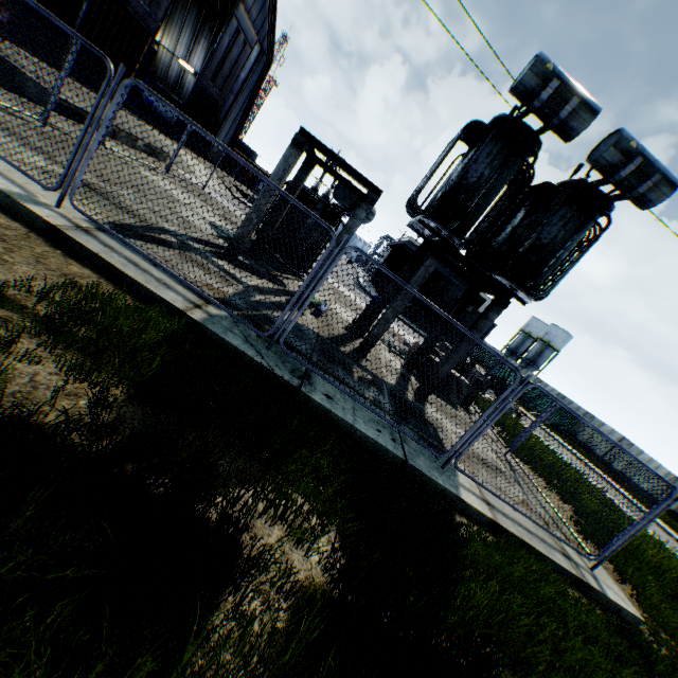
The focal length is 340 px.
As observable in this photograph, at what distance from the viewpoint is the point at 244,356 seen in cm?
470

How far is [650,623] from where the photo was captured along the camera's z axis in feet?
21.0

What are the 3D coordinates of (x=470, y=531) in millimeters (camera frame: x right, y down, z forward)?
(1979, 2885, 5086)

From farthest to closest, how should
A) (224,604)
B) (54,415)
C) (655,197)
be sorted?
(655,197), (54,415), (224,604)

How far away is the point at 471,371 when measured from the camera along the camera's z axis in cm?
1308

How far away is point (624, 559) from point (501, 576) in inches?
235

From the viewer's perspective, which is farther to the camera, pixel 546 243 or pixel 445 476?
pixel 546 243

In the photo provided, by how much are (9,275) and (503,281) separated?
9425 mm

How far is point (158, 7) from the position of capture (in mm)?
18422

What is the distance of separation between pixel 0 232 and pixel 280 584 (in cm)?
492

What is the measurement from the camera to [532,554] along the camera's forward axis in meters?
5.48

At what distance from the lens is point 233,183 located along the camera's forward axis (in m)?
29.6

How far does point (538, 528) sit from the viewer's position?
21.8ft

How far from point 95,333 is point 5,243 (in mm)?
2011

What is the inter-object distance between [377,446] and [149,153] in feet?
55.3

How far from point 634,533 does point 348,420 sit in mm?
5914

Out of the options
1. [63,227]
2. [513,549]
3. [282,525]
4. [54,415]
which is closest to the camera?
[54,415]

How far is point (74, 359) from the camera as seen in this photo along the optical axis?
287 centimetres

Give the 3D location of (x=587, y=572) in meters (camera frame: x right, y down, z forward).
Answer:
(4.62, 4.34, 6.30)

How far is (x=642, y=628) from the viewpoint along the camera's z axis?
554cm

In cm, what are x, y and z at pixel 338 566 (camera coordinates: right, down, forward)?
(0, 203, 303)

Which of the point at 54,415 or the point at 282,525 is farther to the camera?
the point at 282,525

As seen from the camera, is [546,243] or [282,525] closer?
[282,525]
